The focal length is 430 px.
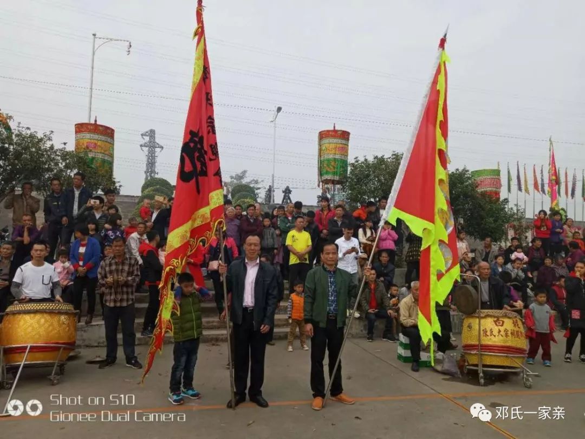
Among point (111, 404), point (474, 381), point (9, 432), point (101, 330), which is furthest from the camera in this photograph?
point (101, 330)

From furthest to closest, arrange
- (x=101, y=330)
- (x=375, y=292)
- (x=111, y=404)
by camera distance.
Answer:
(x=375, y=292) > (x=101, y=330) > (x=111, y=404)

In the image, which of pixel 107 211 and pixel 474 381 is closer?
pixel 474 381

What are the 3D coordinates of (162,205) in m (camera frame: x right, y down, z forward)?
(-2.94, -0.32, 9.75)

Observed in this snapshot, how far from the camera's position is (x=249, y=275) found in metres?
4.80

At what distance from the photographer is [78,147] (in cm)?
1705

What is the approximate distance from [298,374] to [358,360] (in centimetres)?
124

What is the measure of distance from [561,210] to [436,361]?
2014cm

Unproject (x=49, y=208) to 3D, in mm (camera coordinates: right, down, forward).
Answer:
(-4773, -218, 8492)

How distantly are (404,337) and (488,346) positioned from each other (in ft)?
4.05

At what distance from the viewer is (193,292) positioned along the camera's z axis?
496 cm

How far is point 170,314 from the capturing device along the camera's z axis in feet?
14.6

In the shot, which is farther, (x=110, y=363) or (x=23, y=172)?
(x=23, y=172)

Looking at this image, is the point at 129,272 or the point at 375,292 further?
the point at 375,292

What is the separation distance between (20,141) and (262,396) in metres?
14.2

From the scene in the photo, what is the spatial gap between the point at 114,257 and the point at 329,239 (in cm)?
485

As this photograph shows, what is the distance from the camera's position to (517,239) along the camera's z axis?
452 inches

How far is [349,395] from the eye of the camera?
5.05m

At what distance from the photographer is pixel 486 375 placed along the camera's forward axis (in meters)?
6.05

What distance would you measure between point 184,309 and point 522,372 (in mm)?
4593

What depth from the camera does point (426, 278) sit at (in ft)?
15.0

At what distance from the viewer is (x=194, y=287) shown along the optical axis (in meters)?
5.05

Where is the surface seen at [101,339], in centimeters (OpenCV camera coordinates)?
(-312, 195, 704)
